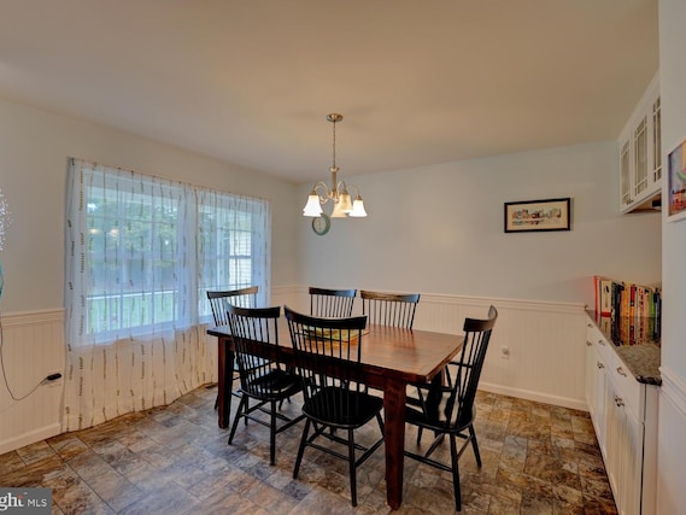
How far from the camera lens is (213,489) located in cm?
187

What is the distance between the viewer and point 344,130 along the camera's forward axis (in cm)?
263

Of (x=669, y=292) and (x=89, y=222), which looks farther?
(x=89, y=222)

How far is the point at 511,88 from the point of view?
1.91m

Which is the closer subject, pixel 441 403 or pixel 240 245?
pixel 441 403

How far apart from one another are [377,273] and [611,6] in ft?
9.81

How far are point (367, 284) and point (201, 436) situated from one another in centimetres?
230

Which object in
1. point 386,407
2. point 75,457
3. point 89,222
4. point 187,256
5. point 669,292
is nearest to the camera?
point 669,292

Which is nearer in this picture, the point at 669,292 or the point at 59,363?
the point at 669,292

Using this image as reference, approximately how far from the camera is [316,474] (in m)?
1.97

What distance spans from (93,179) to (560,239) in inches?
156

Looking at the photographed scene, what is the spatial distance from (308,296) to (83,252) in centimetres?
250

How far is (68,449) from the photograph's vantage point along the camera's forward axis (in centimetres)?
227

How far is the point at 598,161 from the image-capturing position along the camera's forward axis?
274cm

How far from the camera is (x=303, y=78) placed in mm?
1880

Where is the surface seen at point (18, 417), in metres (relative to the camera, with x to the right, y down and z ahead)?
(-2.20, 1.09, 2.29)

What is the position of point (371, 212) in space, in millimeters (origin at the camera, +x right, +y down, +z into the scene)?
(362, -545, 3936)

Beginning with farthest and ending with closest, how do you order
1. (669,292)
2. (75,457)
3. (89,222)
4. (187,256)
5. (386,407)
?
1. (187,256)
2. (89,222)
3. (75,457)
4. (386,407)
5. (669,292)

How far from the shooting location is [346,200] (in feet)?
7.35

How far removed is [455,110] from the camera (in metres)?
2.22

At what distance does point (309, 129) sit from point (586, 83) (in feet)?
6.10

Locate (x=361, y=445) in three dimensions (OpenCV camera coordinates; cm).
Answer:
(13, 131, 226)

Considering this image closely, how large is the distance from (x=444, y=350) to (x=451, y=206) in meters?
1.90
